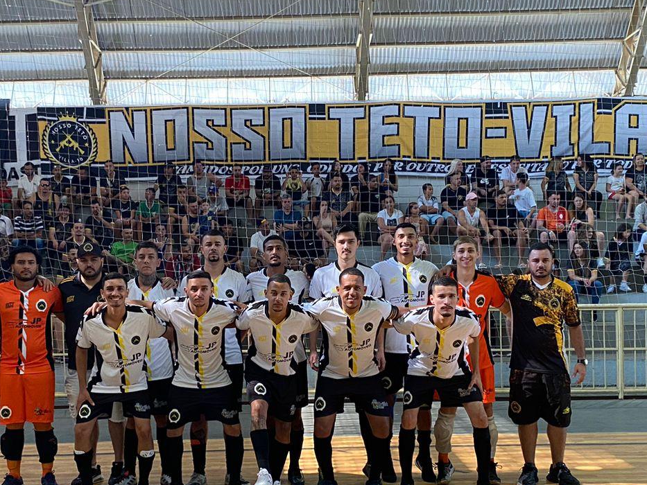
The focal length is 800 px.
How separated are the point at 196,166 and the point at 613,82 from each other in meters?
11.0

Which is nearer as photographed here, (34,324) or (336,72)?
(34,324)

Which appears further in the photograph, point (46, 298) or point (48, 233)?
point (48, 233)

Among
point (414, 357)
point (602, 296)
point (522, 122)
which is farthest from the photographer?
point (522, 122)

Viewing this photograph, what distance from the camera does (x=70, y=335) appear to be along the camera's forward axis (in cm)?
706

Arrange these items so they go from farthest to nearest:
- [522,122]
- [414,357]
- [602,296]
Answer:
1. [522,122]
2. [602,296]
3. [414,357]

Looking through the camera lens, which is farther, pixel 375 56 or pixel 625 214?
pixel 375 56

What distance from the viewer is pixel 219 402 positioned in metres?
6.15

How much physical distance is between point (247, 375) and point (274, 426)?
47 cm

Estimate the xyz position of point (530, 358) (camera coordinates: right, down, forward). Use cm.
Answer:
(167, 95, 654)

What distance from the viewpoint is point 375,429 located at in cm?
625

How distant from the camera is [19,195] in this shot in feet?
53.3

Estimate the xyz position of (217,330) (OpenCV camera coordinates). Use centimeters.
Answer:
(-83, 69, 621)

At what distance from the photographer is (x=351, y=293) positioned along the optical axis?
6.03 m

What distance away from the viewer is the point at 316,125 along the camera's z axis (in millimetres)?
17345

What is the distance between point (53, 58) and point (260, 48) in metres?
5.10

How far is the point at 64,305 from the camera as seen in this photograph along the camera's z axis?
21.7 feet

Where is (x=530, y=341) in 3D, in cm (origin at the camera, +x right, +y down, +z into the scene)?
(168, 81, 656)

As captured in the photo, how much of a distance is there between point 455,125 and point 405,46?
130 inches

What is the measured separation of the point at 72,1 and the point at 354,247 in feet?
47.5

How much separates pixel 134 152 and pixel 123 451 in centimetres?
1138

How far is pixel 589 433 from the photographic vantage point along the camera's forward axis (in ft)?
28.1

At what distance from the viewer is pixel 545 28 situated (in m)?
20.1
